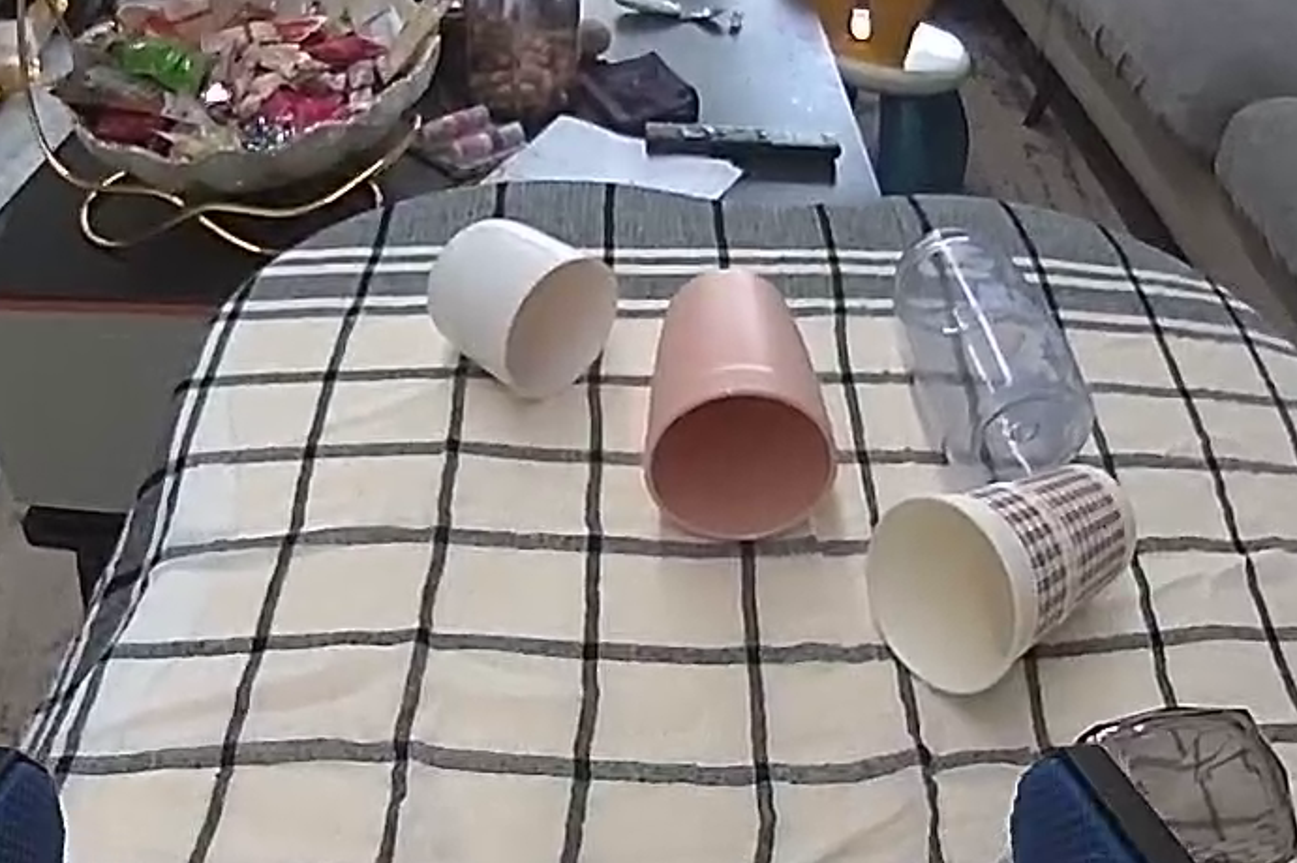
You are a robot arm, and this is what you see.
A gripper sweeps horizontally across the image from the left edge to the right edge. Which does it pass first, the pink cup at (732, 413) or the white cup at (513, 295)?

the white cup

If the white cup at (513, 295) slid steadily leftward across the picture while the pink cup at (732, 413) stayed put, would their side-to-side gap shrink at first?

no

